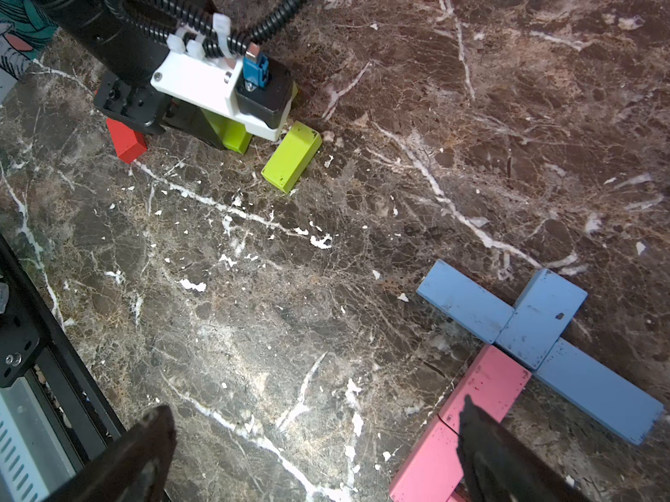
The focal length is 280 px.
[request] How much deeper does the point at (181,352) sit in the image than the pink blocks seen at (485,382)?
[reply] Approximately 59 mm
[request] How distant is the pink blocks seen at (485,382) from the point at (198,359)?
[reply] Approximately 239 mm
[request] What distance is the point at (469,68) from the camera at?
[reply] Approximately 271 mm
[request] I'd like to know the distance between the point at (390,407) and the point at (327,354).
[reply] Approximately 61 mm
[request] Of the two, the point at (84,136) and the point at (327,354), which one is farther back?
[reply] The point at (84,136)
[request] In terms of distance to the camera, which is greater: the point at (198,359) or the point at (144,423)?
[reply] The point at (198,359)
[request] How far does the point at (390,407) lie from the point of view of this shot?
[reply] Approximately 219 mm
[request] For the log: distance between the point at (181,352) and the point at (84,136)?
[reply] Approximately 311 mm
